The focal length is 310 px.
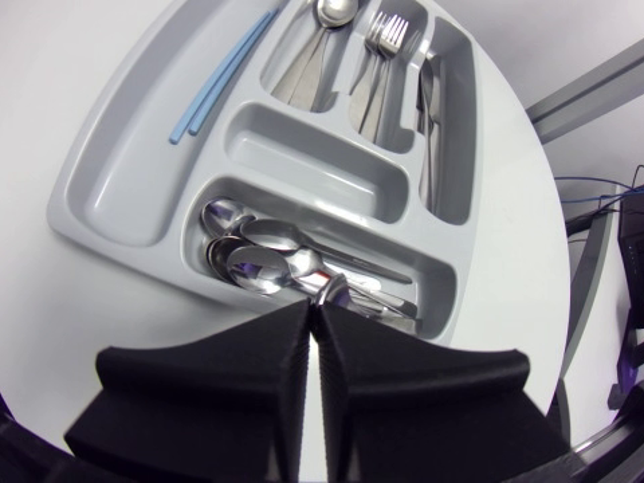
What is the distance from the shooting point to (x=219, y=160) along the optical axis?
161 mm

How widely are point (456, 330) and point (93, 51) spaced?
0.42 m

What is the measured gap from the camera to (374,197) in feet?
0.74

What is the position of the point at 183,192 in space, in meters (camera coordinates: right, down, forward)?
(-0.076, -0.026, 0.154)

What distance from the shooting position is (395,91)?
0.26m

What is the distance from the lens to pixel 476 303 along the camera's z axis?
0.872 ft

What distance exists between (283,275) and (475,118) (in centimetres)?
22.4

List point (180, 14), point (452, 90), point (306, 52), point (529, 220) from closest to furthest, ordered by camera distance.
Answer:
point (180, 14)
point (306, 52)
point (452, 90)
point (529, 220)

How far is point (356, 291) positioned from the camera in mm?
214

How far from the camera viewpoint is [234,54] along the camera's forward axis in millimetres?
217

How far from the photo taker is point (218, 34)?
21.8 cm

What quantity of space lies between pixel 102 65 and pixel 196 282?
0.21 m

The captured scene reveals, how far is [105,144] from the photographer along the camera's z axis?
15.6 cm

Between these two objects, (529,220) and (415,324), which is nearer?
(415,324)

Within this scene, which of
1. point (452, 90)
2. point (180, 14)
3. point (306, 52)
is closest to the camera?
point (180, 14)

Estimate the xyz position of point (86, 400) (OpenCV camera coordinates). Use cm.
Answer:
(-15.5, 10.9, 13.7)

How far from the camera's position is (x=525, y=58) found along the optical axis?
48.7 centimetres

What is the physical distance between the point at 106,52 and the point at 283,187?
0.21 meters

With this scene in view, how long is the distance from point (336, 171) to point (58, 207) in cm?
19.1

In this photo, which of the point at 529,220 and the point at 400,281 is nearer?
the point at 400,281

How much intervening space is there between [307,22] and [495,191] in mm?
278

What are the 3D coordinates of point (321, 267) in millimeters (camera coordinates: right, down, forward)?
(0, 18, 205)
